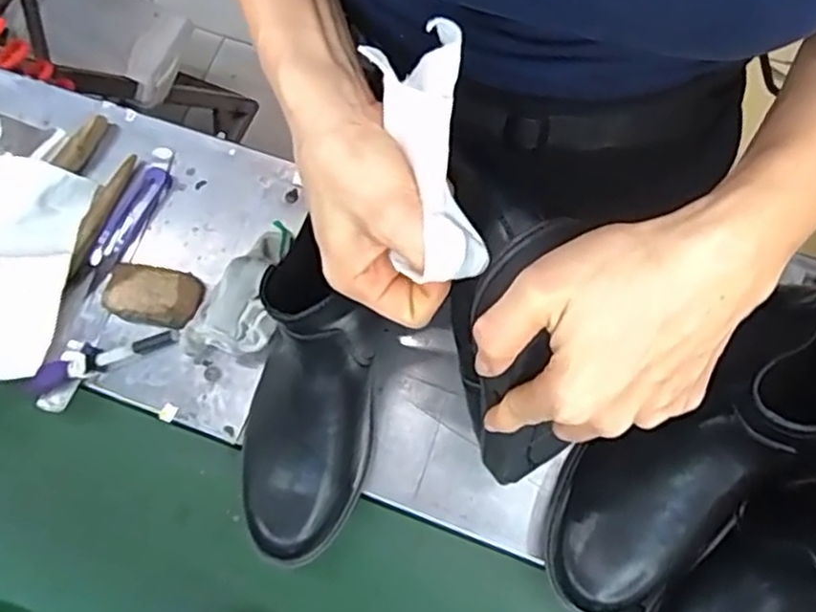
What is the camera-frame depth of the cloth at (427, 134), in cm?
30.2
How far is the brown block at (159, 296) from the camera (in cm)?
56.0
